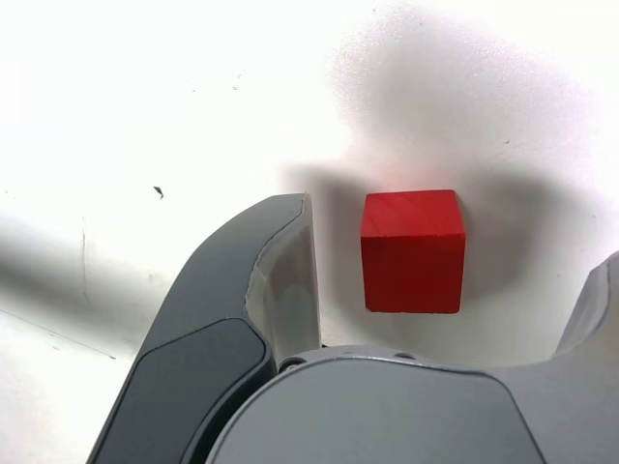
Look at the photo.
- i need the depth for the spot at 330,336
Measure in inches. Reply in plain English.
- Estimated at 9.4 in.
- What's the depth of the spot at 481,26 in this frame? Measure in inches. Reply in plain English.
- About 5.3 in.
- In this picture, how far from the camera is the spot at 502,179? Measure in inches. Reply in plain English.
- It's about 6.4 in away.
